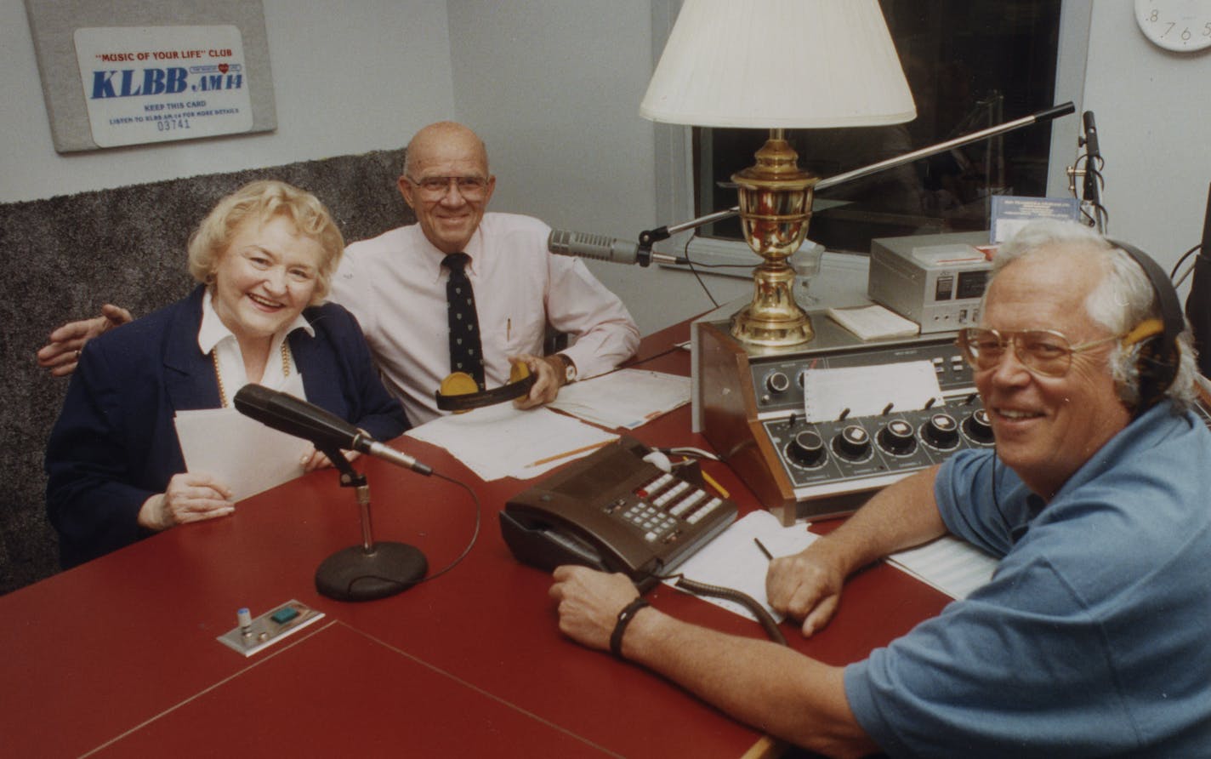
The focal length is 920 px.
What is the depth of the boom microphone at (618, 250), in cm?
180.3
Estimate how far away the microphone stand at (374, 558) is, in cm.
123.3
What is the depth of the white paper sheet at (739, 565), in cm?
129.3
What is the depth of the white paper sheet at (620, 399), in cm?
193.8
